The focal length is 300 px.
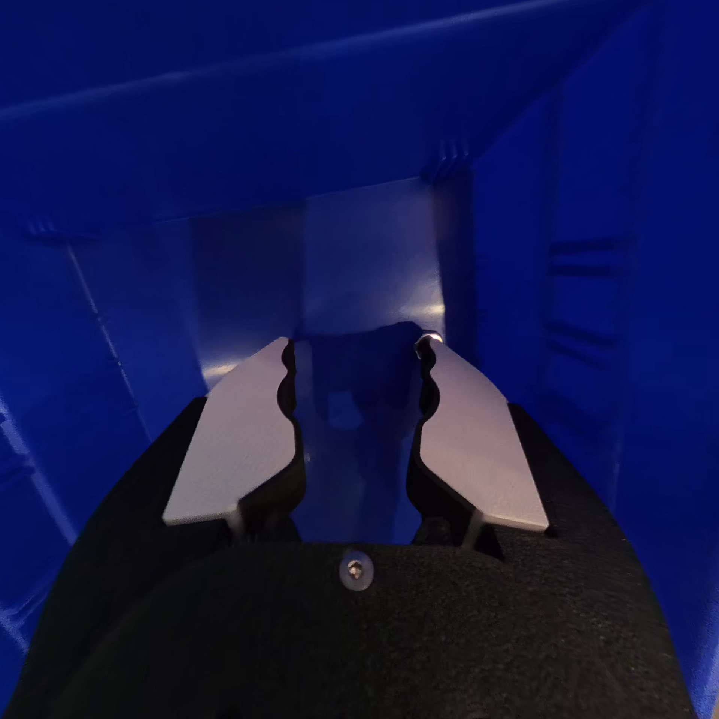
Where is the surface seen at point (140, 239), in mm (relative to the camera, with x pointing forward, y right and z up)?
(138, -100, 55)

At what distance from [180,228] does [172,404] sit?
0.090 meters

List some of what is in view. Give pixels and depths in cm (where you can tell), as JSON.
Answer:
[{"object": "small silver nut", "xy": [438, 338]}, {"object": "blue bin", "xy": [272, 155], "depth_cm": 9.2}]

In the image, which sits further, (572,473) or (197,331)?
(197,331)

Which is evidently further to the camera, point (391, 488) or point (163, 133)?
point (391, 488)

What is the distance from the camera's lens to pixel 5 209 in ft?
0.323

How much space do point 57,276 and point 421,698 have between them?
0.189 m

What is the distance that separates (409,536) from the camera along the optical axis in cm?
18.8

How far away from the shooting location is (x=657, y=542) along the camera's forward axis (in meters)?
0.071

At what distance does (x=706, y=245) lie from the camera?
0.170 ft

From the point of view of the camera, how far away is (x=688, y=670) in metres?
0.070

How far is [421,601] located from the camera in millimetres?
46

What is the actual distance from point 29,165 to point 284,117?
67mm

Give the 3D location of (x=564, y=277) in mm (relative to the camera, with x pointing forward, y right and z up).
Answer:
(84, 57, 23)

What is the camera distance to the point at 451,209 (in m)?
0.131

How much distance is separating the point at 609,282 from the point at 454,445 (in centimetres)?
5.3

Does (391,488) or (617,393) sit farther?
(391,488)

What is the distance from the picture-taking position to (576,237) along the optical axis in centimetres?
7.8
